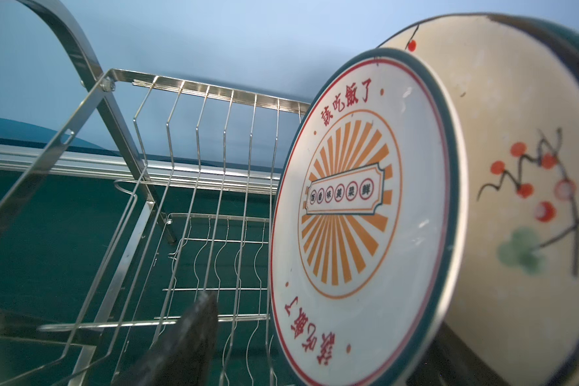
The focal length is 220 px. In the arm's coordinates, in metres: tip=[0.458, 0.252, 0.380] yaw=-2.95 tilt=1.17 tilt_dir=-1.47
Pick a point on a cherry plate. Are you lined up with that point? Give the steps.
Cherry plate: at (528, 196)
Going straight down, the gripper lands at: (279, 328)
Offset right in the image ≈ 0.054 m
Offset up in the image ≈ 0.016 m
Image right, in the arm's axes = (cos(yaw), sin(yaw)) = (cos(-2.95), sin(-2.95)) = (-0.982, -0.190)
Image up, in the arm's axes = (-sin(yaw), cos(yaw)) = (0.190, -0.982)
Move = offset right × image right + offset up × image up = 0.054 × (-0.982, -0.190) + 0.016 × (0.190, -0.982) = (-0.050, -0.026) m
Target = tip + move = (0.458, 0.252) + (-0.050, -0.026) = (0.408, 0.226) m
Length of the move = √((-0.050)² + (-0.026)²) = 0.056 m
Lined up (within 0.02 m)? 0.056 ≥ 0.02, so no
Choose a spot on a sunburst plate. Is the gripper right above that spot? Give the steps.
Sunburst plate: at (351, 211)
Going straight down, the gripper lands at: (279, 328)
Offset right in the image ≈ 0.027 m
Offset up in the image ≈ 0.044 m
Image right, in the arm's axes = (cos(yaw), sin(yaw)) = (cos(-2.95), sin(-2.95)) = (-0.982, -0.190)
Image up, in the arm's axes = (-sin(yaw), cos(yaw)) = (0.190, -0.982)
Move = offset right × image right + offset up × image up = 0.027 × (-0.982, -0.190) + 0.044 × (0.190, -0.982) = (-0.018, -0.048) m
Target = tip + move = (0.458, 0.252) + (-0.018, -0.048) = (0.440, 0.204) m
Length of the move = √((-0.018)² + (-0.048)²) = 0.051 m
Lined up (within 0.02 m)? 0.051 ≥ 0.02, so no
